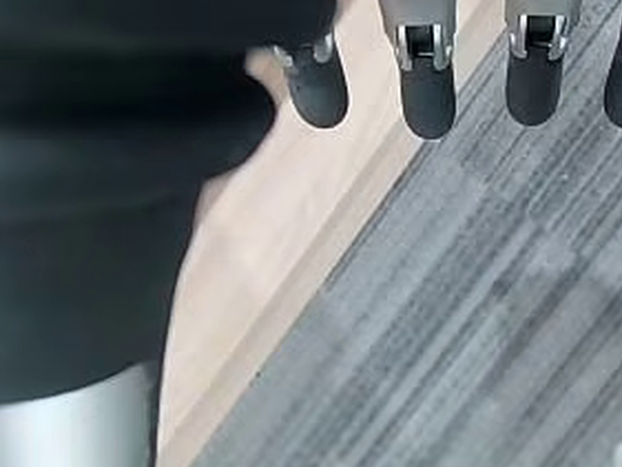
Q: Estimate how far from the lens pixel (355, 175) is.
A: around 66.4 centimeters
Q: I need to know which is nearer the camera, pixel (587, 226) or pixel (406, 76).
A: pixel (406, 76)
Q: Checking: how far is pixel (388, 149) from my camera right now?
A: around 66.7 centimeters
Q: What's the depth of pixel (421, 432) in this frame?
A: around 65.1 centimeters
